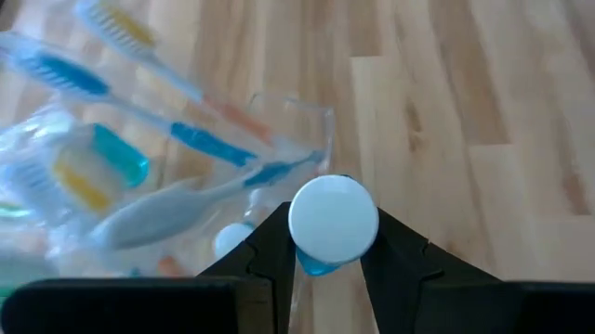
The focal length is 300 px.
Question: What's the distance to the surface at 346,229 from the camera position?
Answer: Depth: 0.074 m.

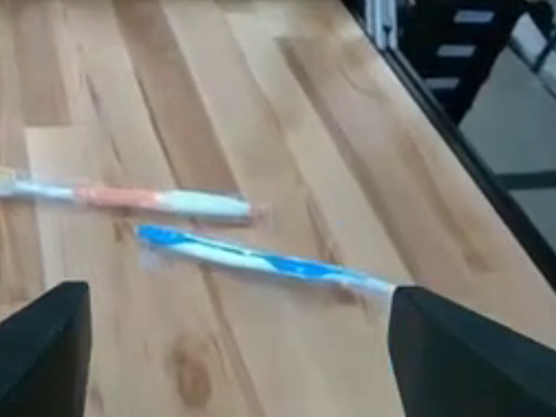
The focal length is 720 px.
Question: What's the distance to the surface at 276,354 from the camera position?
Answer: Depth: 0.387 m.

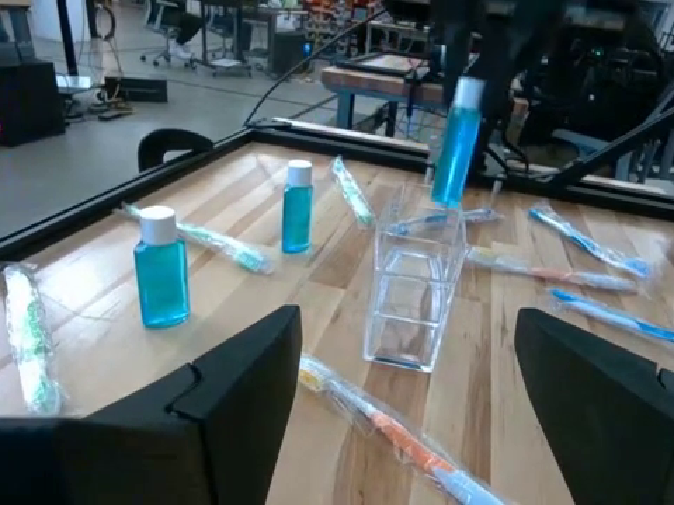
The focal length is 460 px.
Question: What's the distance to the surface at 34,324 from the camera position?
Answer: Depth: 0.333 m.

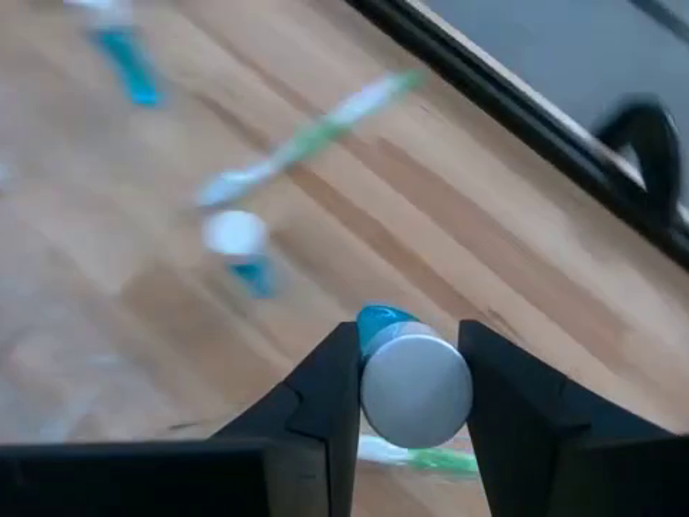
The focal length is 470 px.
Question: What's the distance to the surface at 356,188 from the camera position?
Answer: Depth: 0.330 m.

